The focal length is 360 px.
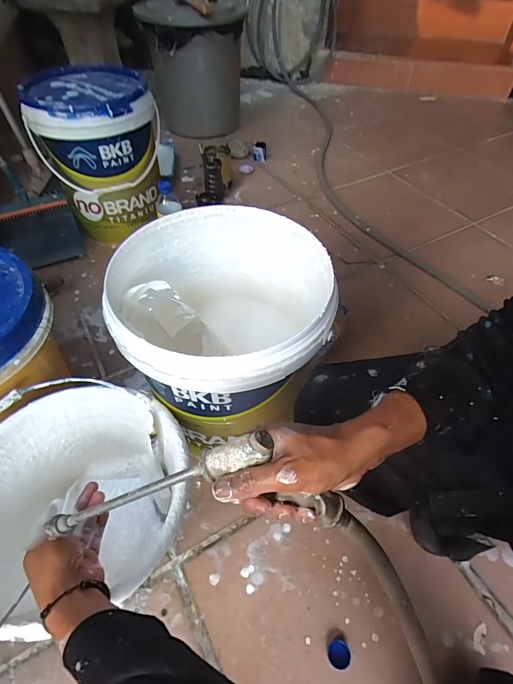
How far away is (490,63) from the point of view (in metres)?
1.727

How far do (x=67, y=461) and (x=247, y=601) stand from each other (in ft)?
1.198

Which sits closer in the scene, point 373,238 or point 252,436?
point 252,436

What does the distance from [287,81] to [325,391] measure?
1.946m

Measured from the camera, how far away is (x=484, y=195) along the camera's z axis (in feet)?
3.945

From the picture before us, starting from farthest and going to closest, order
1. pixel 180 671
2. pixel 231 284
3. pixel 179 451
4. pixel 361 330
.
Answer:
pixel 361 330
pixel 231 284
pixel 179 451
pixel 180 671

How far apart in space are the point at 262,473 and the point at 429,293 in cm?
84.2

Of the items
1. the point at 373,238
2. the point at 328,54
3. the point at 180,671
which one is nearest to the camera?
the point at 180,671

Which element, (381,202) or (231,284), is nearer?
(231,284)

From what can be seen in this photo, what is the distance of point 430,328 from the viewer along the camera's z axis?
0.893 metres

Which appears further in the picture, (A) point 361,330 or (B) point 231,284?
(A) point 361,330

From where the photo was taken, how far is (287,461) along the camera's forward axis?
0.965ft

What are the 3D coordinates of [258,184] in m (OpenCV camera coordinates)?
(0.006, -0.562, 1.294)

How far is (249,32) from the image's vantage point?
5.949 ft

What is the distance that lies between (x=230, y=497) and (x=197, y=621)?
374mm

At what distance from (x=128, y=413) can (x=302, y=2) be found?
2116 millimetres

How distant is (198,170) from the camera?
4.425 feet

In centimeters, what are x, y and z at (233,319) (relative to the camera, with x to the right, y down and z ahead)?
(-4.6, -4.5, 73.5)

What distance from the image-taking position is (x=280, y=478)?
0.948 feet

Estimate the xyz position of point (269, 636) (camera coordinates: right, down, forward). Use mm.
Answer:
(19, 427, 528)

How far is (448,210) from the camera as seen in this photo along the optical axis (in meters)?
1.169

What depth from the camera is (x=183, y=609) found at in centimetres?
54.5

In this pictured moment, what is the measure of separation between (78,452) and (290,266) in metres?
0.478
